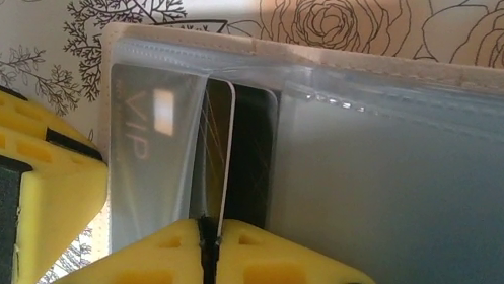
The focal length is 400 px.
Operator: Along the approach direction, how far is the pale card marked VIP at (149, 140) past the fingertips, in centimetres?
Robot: 2.9 centimetres
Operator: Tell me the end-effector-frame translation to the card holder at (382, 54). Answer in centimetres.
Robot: right 4.1 centimetres / up 4.0 centimetres / forward 1.8 centimetres
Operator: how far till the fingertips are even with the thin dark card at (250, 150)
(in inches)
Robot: 0.3 inches
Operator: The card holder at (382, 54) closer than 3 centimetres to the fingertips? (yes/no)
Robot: no
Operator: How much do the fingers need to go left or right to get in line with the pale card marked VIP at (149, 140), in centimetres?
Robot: left 1.6 centimetres
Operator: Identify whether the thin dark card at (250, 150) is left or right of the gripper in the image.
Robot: right
